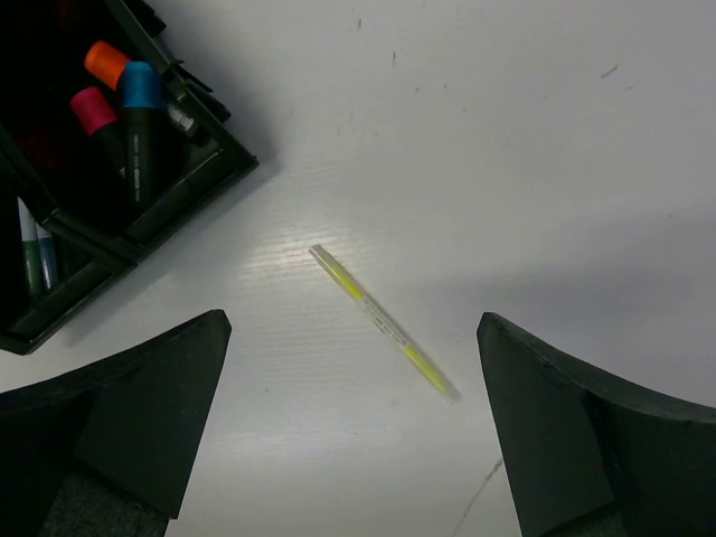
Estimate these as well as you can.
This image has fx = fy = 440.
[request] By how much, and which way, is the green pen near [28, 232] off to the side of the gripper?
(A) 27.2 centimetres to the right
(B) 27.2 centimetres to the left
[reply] (B)
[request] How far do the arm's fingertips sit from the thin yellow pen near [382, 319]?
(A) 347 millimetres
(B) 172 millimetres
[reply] (B)
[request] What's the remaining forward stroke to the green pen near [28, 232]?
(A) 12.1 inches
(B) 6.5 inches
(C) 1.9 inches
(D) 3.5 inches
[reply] (B)
